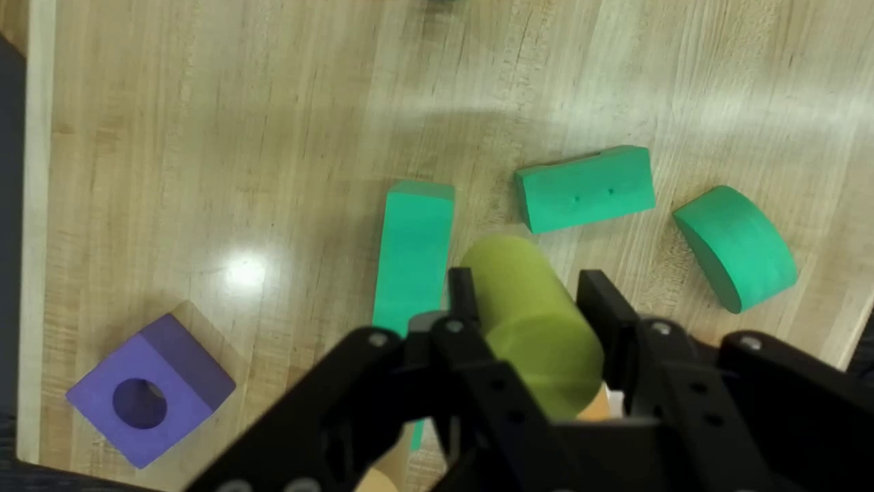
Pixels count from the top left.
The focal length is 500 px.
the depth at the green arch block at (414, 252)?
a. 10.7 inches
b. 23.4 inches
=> a
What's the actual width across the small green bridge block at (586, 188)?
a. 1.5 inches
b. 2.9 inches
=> a
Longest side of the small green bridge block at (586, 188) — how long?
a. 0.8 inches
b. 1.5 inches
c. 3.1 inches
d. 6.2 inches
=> c
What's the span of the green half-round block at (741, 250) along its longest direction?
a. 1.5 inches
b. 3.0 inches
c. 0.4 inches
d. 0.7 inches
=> b
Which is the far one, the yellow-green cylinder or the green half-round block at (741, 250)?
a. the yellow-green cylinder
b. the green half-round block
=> b
